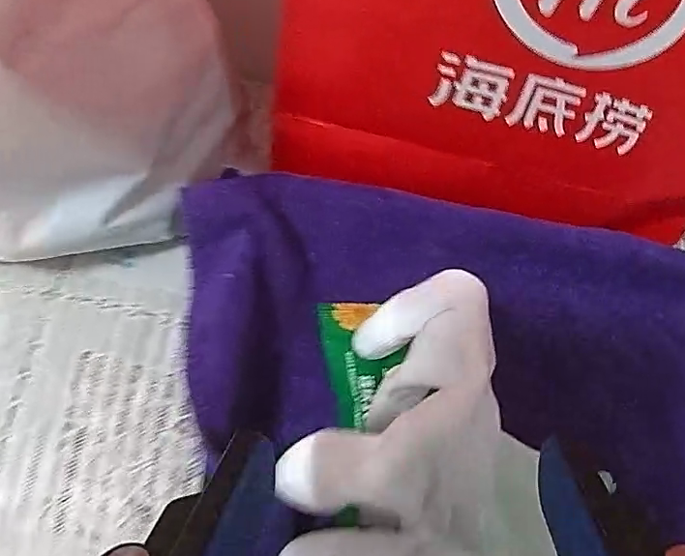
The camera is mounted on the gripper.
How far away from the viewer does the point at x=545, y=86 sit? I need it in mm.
Maybe 225 millimeters.
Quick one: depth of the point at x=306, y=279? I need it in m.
It's 0.254 meters away.
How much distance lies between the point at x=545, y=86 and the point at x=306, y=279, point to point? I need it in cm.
~12.9 centimeters
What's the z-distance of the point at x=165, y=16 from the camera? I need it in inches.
About 7.9 inches.
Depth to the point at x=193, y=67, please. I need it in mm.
Its depth is about 229 millimeters.
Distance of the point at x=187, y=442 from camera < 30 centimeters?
yes
